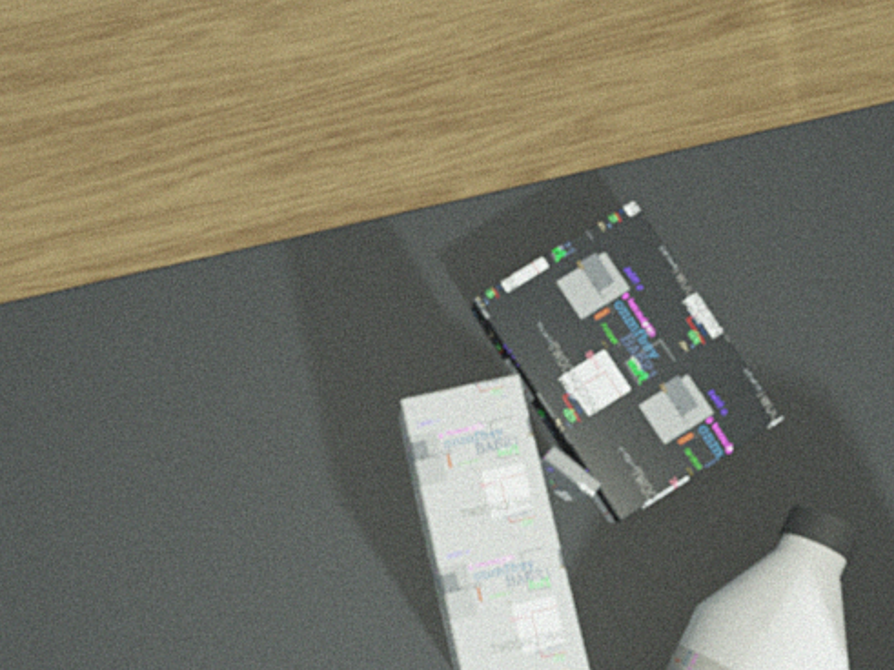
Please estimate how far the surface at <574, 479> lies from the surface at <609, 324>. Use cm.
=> 8
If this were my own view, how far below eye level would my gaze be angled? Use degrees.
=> 77
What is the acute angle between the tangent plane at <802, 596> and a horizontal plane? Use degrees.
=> 30
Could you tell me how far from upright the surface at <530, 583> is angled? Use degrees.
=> 90
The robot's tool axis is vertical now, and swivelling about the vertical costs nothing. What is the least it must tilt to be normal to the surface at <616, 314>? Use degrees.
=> 0
